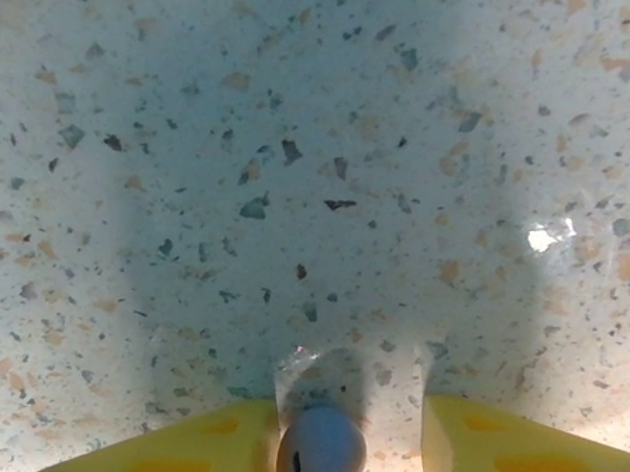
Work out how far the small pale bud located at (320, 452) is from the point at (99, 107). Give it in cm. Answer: 5.9
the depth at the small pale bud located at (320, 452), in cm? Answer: 8.5
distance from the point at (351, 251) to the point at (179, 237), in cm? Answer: 2.5
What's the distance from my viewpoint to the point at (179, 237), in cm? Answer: 8.1
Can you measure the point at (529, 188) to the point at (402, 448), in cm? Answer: 5.0
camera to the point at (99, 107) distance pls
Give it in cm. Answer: 7.4
